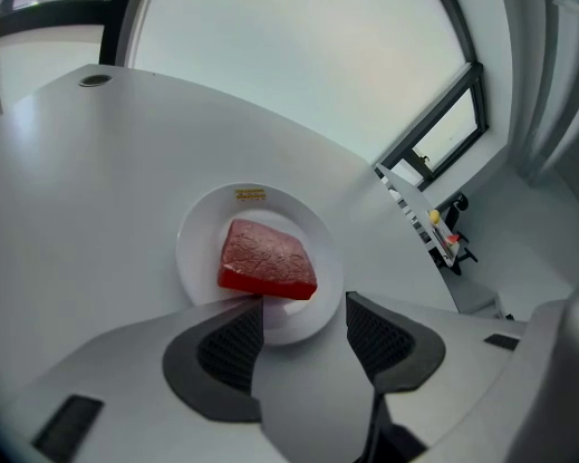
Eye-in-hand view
Q1. The surface at 302,154 or the surface at 445,198, which one's closer?
Options: the surface at 302,154 | the surface at 445,198
A1. the surface at 302,154

Q2. The surface at 421,183 or the surface at 241,80, which one's closer?
Options: the surface at 241,80 | the surface at 421,183
A2. the surface at 241,80

Q3. The surface at 173,113 or the surface at 424,192, which one's closer?
Options: the surface at 173,113 | the surface at 424,192
A3. the surface at 173,113

Q4. What's the straight distance from the surface at 241,80 over to the surface at 421,183?
Options: 75.6 inches | 155.1 inches
A4. 75.6 inches

Q5. Estimate the distance that separates the surface at 173,113 and the surface at 302,154.
Options: 10.1 inches | 3.9 inches | 2.4 inches | 6.3 inches
A5. 10.1 inches

Q6. what depth is the surface at 365,148 at
Options: 21.2 inches | 39.4 inches | 73.5 inches | 11.3 inches
A6. 39.4 inches

Q7. How far would I have to move to get from the surface at 424,192 to the surface at 445,198 in a straight line?
Options: 1.0 inches | 2.1 inches | 9.5 inches | 4.5 inches
A7. 9.5 inches

